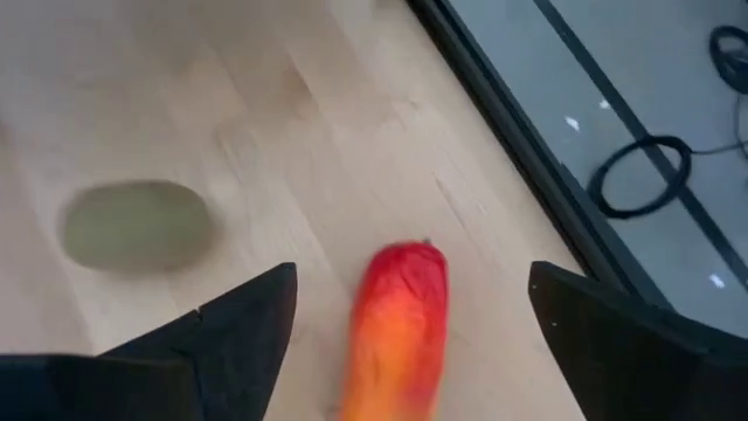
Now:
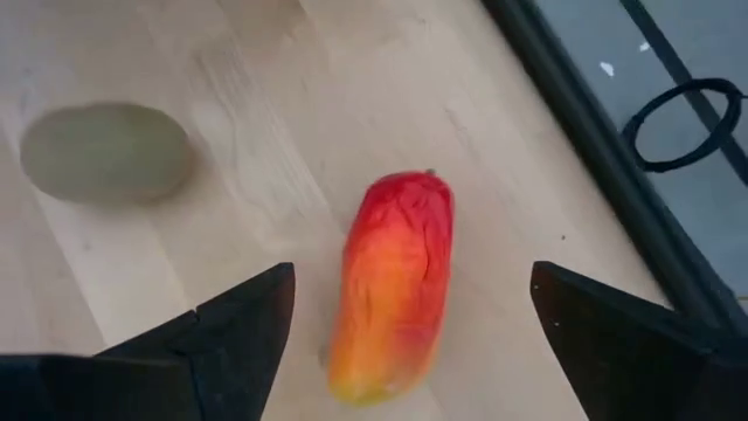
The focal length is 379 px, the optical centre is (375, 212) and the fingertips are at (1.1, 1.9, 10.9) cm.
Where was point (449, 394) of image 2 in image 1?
out of view
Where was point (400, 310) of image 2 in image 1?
[405, 372]
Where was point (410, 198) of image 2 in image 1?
[411, 268]
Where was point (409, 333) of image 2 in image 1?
[413, 392]
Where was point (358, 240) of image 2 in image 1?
[363, 305]
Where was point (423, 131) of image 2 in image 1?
[417, 200]
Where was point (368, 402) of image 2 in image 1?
out of view
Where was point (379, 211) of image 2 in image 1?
[383, 279]
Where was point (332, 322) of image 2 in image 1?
[339, 384]
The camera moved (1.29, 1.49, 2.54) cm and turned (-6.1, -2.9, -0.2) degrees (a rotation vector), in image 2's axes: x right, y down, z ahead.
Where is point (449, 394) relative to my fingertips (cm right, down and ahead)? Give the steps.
Same point in image 1: out of view, so can't triangulate
Depth ≈ 21.2 cm
Right of the camera = (x − centre x) × depth ÷ focal length = (449 − 375) × 21.2 ÷ 379 = 4.1 cm
Down from the camera = (y − centre y) × depth ÷ focal length = (394 − 212) × 21.2 ÷ 379 = 10.2 cm
From the fingertips = (right, down, depth) − fingertips = (4.1, 10.2, 21.2) − (1.1, 1.9, 10.9) = (3.0, 8.3, 10.3) cm
Would the fingertips close on that exact spot? no
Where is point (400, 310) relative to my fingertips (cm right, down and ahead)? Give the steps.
Same point in image 1: (405, 372)
Lens distortion: small
Corrected for the turn = (405, 372) rotated by (6.1, 2.9, 0.2) degrees = (422, 327)
Shift in x = 422 − 400 = 22 px
Pixels from centre = 422 − 375 = 47 px
Depth = (focal length × move right − pixels from centre × move ahead) ÷ shift = (379 × 1.29 − 47 × 2.54) ÷ 22 = (488.91 − 119.38) ÷ 22 = 369.53 ÷ 22 = 16.8 cm
Right of the camera = (x − centre x) × depth ÷ focal length = (400 − 375) × 16.8 ÷ 379 = 1.1 cm
Down from the camera = (y − centre y) × depth ÷ focal length = (310 − 212) × 16.8 ÷ 379 = 4.3 cm
From the fingertips = (right, down, depth) − fingertips = (1.1, 4.3, 16.8) − (1.1, 1.9, 10.9) = (0.0, 2.4, 5.9) cm
Would the fingertips close on that exact spot? no
